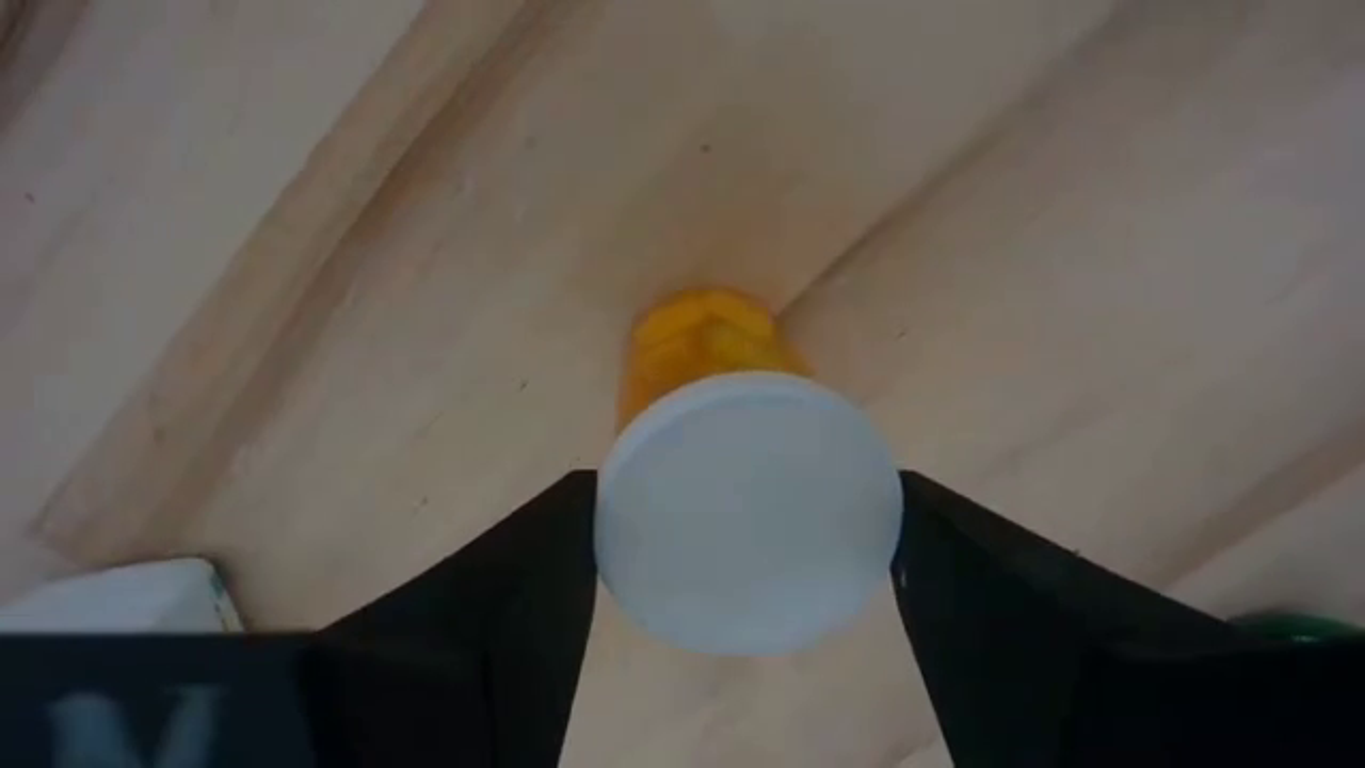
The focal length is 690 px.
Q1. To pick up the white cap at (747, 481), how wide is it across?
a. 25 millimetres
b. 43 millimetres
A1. b. 43 millimetres

